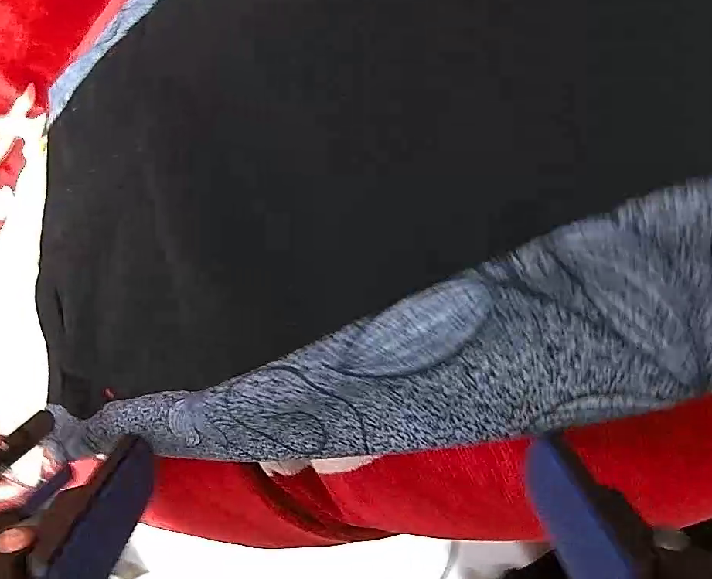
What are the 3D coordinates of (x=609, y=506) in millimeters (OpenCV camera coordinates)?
(46, 38, 70)

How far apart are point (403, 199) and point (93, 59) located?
1.024 ft

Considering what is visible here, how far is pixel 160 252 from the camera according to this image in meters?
0.178

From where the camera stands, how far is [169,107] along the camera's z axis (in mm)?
186

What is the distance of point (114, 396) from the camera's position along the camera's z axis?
0.207 meters

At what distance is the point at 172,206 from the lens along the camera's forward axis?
0.172 m

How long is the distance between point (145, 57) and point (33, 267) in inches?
10.37

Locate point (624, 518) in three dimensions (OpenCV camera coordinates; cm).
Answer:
(4.7, 3.9, 6.6)

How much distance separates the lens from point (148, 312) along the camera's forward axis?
0.184m

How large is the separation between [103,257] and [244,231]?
0.412 ft

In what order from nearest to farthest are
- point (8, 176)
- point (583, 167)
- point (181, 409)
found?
point (583, 167) < point (181, 409) < point (8, 176)

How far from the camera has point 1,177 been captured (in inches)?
22.49

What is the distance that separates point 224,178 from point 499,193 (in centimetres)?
9.4

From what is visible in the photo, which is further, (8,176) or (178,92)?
(8,176)

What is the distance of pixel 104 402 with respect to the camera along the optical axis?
0.702ft

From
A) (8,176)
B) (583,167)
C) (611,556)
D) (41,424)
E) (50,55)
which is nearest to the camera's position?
(611,556)

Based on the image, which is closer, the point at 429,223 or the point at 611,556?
the point at 611,556

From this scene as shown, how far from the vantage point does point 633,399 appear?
0.087m

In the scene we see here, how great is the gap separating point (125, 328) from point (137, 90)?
0.126m

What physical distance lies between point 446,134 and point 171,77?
152 millimetres

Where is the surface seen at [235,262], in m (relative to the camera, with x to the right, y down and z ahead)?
(-0.038, -0.009, 0.145)

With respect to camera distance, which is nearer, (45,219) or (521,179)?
(521,179)

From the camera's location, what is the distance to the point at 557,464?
0.282ft
